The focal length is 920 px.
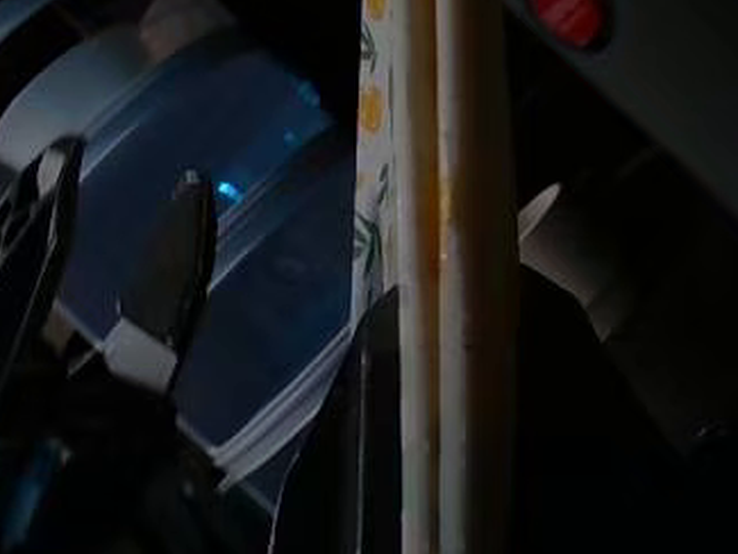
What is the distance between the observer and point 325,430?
0.07 m

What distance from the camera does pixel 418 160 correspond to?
0.238 feet

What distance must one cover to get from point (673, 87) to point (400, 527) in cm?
37.4

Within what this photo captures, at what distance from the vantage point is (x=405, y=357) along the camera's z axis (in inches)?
2.77

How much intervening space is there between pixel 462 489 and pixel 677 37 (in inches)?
14.53

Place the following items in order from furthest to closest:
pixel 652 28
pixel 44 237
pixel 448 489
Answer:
pixel 652 28
pixel 44 237
pixel 448 489

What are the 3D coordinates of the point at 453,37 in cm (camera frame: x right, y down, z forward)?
(0.7, -2.0, 7.4)

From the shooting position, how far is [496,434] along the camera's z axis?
0.07 metres

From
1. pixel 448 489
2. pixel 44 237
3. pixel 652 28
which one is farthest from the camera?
pixel 652 28

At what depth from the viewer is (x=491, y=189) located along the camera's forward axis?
71mm

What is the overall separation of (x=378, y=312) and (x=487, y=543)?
2.0 centimetres

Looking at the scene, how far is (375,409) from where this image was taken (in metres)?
0.07

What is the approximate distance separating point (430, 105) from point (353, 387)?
0.02 meters

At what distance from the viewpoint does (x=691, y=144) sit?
1.350 feet

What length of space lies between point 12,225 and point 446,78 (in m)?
0.17

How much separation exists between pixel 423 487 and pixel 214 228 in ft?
0.72

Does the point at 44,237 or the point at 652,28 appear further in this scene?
the point at 652,28

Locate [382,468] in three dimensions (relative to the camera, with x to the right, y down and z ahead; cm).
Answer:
(0.1, 1.3, 6.7)

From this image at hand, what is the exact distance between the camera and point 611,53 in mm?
404

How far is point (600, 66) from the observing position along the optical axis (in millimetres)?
408

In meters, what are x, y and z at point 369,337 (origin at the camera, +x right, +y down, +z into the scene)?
(0.000, 0.005, 0.075)

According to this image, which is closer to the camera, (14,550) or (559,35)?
(14,550)
